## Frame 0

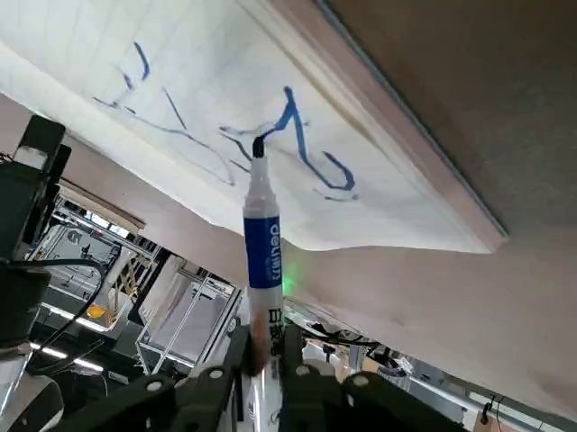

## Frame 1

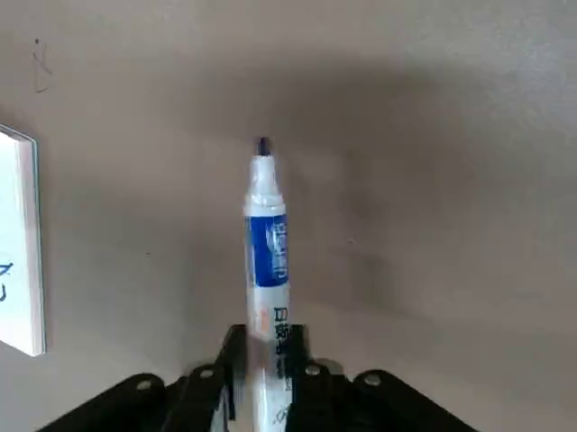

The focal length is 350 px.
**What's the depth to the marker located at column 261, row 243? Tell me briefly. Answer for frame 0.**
Maybe 12.5 cm.

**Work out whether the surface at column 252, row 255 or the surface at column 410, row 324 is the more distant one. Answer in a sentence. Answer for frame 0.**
I'd go with the surface at column 410, row 324.

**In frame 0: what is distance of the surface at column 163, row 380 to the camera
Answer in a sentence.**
Its depth is about 10.7 cm.

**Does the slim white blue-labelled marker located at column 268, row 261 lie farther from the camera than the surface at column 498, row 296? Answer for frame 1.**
No

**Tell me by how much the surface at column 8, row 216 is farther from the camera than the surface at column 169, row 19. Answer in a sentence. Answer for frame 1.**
Depth difference is 8.6 cm.

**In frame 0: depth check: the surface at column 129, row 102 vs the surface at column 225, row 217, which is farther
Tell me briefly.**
The surface at column 225, row 217.

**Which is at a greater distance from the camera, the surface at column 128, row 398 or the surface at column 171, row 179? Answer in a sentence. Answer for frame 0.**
The surface at column 171, row 179 is farther.

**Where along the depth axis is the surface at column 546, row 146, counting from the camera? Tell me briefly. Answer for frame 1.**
Roughly 13.4 cm.

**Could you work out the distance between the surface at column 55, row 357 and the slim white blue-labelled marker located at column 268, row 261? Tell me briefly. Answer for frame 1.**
Looks like 30.7 cm.

